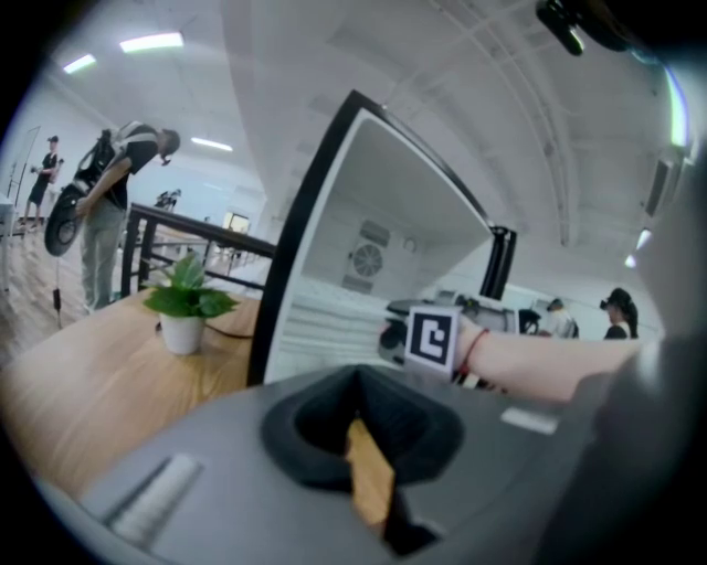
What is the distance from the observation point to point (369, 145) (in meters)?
0.19

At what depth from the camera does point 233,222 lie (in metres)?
3.33

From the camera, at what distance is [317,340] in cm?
38.9

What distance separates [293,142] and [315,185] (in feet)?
11.30

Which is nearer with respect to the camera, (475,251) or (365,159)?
(365,159)

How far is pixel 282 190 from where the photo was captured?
3.24 metres

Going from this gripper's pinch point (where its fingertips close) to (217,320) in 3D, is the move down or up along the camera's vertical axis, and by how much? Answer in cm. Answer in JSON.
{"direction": "down", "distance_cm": 6.1}

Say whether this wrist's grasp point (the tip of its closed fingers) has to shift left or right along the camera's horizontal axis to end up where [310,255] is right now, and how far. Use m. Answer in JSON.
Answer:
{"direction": "left", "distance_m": 0.105}

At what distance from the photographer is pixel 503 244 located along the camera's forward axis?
0.974 ft

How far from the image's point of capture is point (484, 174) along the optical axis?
224.6 cm

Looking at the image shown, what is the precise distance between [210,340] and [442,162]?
59.5 cm

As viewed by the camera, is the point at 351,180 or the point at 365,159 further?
the point at 351,180

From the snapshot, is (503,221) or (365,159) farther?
(503,221)

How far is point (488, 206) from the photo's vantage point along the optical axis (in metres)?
2.87

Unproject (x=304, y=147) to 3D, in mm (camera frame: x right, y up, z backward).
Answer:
(-982, 2606, -2626)

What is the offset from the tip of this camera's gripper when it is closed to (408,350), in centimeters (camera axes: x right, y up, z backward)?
(4.4, -1.5, -4.4)

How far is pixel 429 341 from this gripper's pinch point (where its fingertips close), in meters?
0.06

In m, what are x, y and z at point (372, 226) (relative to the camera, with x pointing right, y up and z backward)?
(0.044, 0.139, -0.404)

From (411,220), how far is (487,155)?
310.0cm

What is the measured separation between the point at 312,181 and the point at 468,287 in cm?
37.5

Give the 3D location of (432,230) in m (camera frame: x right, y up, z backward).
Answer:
(0.193, 0.130, -0.384)

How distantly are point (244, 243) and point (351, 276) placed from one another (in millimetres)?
589

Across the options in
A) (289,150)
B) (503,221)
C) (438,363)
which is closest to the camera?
(438,363)

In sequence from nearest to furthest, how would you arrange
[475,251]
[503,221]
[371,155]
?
[371,155]
[475,251]
[503,221]

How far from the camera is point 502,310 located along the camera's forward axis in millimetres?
168

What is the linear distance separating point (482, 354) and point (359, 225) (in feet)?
1.15

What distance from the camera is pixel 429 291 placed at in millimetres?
429
